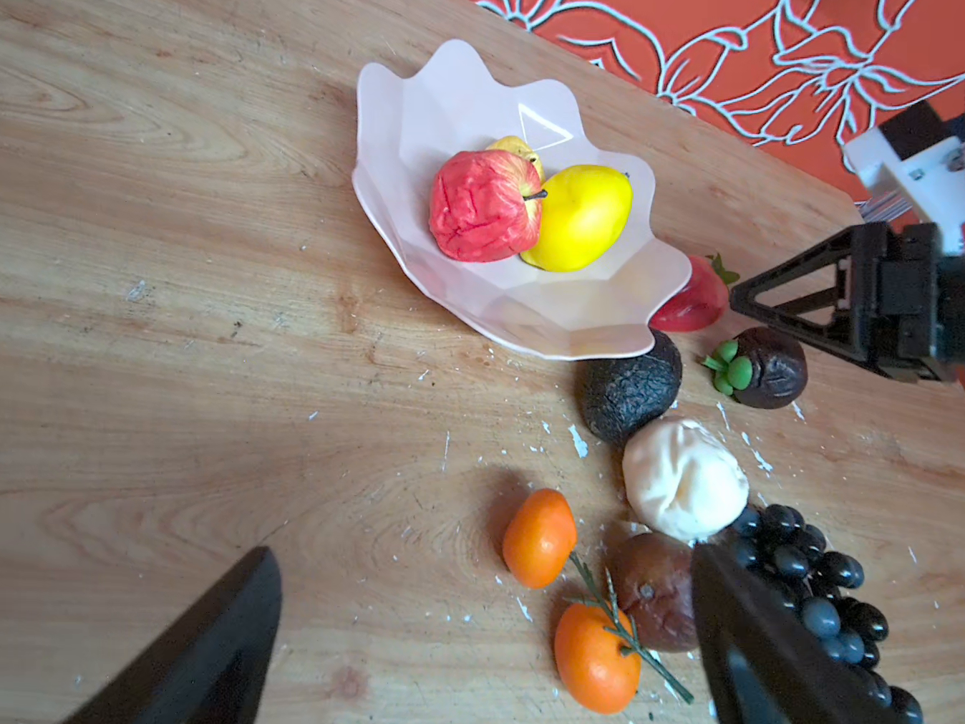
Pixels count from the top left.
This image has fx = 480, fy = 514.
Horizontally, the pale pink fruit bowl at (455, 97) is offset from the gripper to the left.
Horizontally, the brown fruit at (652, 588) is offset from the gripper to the right.
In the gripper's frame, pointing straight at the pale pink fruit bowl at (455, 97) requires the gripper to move up.
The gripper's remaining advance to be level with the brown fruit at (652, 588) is 0.090 m.
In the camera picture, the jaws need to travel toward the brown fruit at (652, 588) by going down.
